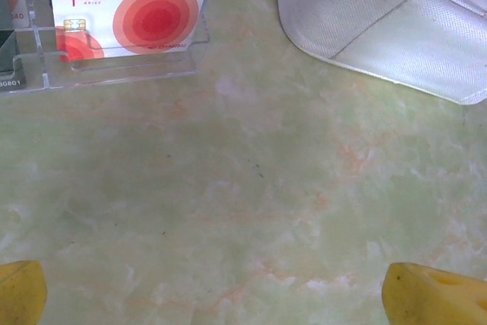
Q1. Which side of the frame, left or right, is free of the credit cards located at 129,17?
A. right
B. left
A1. A

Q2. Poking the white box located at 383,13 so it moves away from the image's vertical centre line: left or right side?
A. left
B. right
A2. A

